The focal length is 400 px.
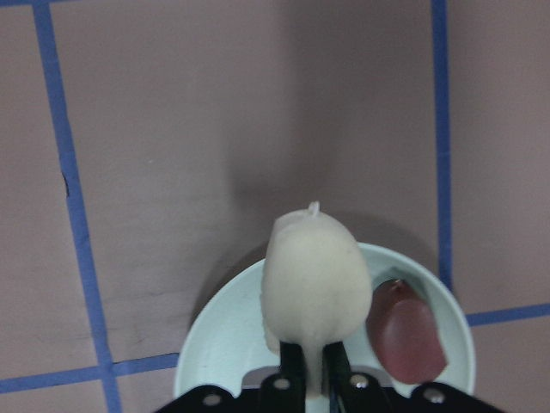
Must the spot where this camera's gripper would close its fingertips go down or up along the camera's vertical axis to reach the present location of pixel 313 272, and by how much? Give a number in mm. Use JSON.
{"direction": "up", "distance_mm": 32}

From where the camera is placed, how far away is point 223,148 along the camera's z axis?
9.97 inches

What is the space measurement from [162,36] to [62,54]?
6.0cm

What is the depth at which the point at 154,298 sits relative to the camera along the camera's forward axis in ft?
0.871

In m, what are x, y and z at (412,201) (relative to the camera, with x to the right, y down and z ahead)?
(0.091, -0.003, 0.270)

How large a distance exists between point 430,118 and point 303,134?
3.36 inches

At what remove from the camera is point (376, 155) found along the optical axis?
0.863 ft

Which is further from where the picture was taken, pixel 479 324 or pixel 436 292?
pixel 479 324

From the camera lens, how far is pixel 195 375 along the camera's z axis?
262 millimetres

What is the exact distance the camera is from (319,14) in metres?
0.245

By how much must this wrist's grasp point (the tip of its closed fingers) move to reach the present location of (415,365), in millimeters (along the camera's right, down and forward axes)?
(72, 40, 84)

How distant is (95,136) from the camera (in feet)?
0.804

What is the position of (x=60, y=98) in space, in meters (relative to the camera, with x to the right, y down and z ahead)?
(-0.132, -0.065, 0.240)

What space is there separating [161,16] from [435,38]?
171 mm

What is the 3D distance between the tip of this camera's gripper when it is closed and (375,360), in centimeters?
14.5

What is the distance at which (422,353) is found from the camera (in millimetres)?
243

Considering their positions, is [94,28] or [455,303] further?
[455,303]

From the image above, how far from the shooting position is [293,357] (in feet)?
0.432

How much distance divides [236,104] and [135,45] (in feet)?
0.227

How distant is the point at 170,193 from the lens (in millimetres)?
255

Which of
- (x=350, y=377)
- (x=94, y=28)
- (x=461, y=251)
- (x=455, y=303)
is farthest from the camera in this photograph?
(x=461, y=251)

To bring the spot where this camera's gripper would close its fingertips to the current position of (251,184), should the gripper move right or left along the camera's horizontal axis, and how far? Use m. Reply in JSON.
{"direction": "left", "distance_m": 0.030}

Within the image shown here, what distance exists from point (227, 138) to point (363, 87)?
94mm

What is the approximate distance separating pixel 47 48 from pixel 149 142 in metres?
0.079

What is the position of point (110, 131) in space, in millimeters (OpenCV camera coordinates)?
(-104, -46, 245)

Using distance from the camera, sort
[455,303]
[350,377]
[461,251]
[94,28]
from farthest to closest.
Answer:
[461,251] → [455,303] → [94,28] → [350,377]
